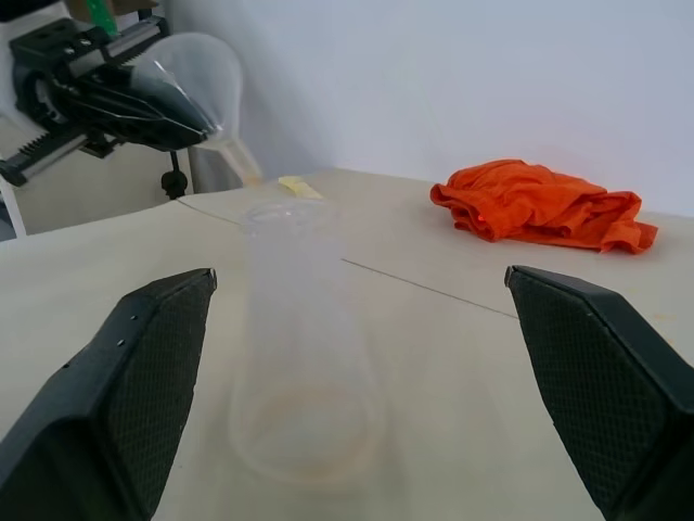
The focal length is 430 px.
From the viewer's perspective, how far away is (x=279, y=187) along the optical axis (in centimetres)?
83.0

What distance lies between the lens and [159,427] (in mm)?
69

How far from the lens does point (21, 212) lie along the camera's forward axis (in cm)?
88.3

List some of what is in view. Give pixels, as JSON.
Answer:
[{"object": "funnel", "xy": [200, 83]}]

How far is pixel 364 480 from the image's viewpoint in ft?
0.674

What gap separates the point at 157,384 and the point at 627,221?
0.557m

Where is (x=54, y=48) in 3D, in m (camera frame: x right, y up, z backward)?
(-0.140, 0.103, -0.206)

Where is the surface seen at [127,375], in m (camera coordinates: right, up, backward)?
(-0.031, -0.017, -0.061)

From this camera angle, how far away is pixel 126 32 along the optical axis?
0.773 ft

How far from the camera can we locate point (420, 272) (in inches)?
17.46

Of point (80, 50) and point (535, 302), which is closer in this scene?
point (535, 302)

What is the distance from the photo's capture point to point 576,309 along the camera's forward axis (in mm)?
73

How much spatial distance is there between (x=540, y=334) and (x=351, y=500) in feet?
0.491

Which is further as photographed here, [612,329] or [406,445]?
[406,445]

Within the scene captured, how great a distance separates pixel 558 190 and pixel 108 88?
492 mm

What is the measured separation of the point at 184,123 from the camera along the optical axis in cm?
20.3

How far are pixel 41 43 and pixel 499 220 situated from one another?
459 millimetres

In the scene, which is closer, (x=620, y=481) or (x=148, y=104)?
(x=620, y=481)
